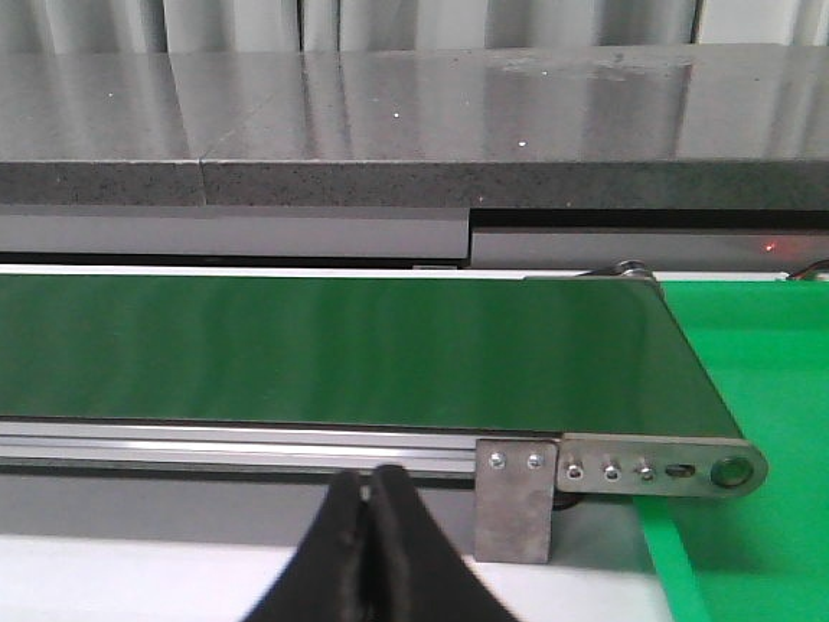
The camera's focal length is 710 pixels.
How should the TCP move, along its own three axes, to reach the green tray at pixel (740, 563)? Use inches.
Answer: right by 6.5, then down by 5.5, then forward by 6.6
